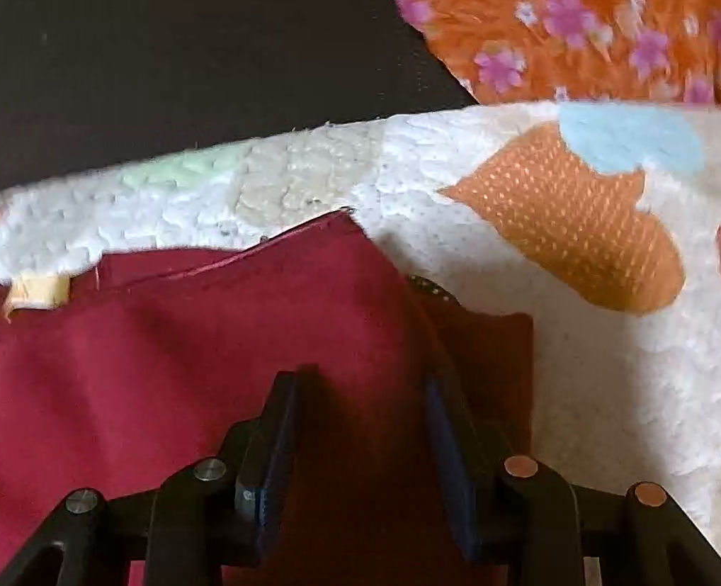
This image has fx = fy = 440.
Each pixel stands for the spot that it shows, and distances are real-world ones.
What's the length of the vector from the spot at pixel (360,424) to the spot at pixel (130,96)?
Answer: 23.7 centimeters.
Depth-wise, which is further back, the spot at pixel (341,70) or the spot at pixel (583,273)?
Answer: The spot at pixel (341,70).
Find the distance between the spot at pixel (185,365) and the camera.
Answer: 13.4 centimeters.
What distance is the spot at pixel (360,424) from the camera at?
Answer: 12.2 centimeters.
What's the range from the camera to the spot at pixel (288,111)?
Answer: 23.7 centimeters.
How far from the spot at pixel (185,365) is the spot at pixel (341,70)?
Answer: 17.5 centimeters.
